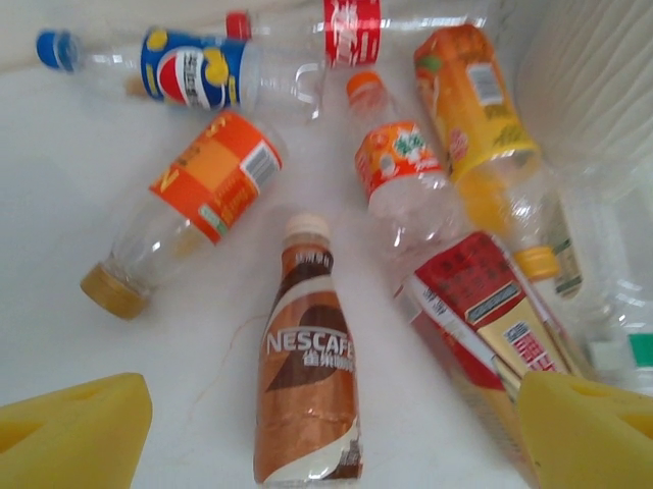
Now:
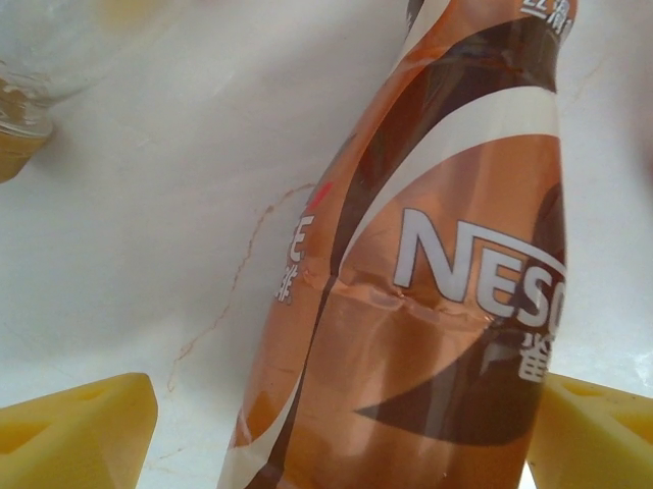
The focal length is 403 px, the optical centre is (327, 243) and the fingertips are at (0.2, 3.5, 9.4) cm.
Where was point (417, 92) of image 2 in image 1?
[284, 282]
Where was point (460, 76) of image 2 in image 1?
[296, 275]
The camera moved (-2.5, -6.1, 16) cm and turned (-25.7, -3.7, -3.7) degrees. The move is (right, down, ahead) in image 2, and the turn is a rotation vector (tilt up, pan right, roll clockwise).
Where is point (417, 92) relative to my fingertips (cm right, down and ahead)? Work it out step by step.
Same point in image 1: (284, 282)
Lens distortion: small
Corrected for the turn = (284, 282) rotated by (25.7, 3.7, 3.7) degrees = (312, 93)
Shift in x = 312 - 417 = -105 px
Pixels from centre = 312 - 327 = -15 px
Depth = (focal length * move right - pixels from centre * move ahead) / shift = (403 * (-2.5) - (-15) * 16) / (-105) = (-1007.5 - (-240)) / (-105) = -767.5 / (-105) = 7.3 cm
Right of the camera = (x - centre x) * depth / focal length = (417 - 327) * 7.3 / 403 = 1.6 cm
Down from the camera = (y - centre y) * depth / focal length = (92 - 243) * 7.3 / 403 = -2.7 cm
Offset = (right, down, depth) - fingertips = (1.6, -2.7, 7.3) - (0.2, 3.5, 9.4) = (1.4, -6.2, -2.1) cm
Would closing now pinch that exact spot? no
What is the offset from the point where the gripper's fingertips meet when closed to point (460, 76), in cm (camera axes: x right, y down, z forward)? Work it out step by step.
Same point in image 1: (296, 275)
Lens distortion: small
Corrected for the turn = (296, 275) rotated by (25.7, 3.7, 3.7) degrees = (325, 86)
Shift in x = 325 - 460 = -135 px
Pixels from centre = 325 - 327 = -2 px
Depth = (focal length * move right - pixels from centre * move ahead) / shift = (403 * (-2.5) - (-2) * 16) / (-135) = (-1007.5 - (-32)) / (-135) = -975.5 / (-135) = 7.2 cm
Right of the camera = (x - centre x) * depth / focal length = (460 - 327) * 7.2 / 403 = 2.4 cm
Down from the camera = (y - centre y) * depth / focal length = (76 - 243) * 7.2 / 403 = -3.0 cm
Offset = (right, down, depth) - fingertips = (2.4, -3.0, 7.2) - (0.2, 3.5, 9.4) = (2.2, -6.5, -2.2) cm
Would closing now pinch that exact spot? no
